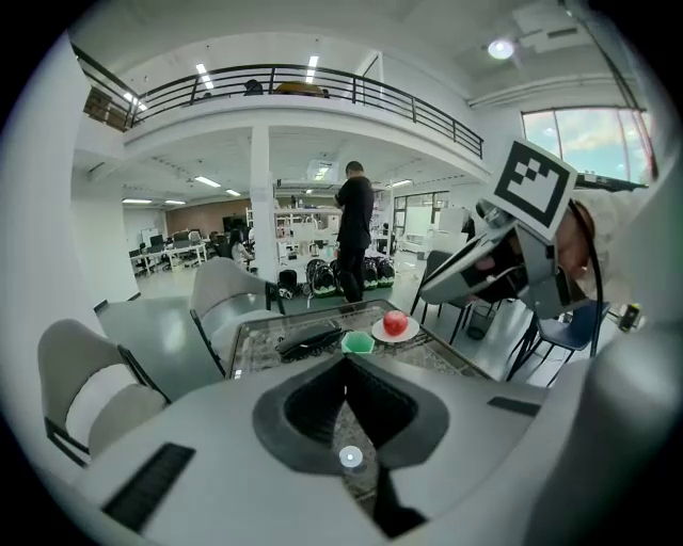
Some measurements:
Q: Taking 1 m as the threshold, is the surface at 460,153 beyond it from the camera? Write 1 for yes and 0 for no.
A: 1
Q: So how much further back is the surface at 461,182 than the green cup at 358,342, then, in m? Tell me briefly.
A: Roughly 3.39 m.
Q: How far are the green cup at 358,342 and the apple at 395,321 from each other, in m? Answer in a sentence.
A: They're about 0.18 m apart.
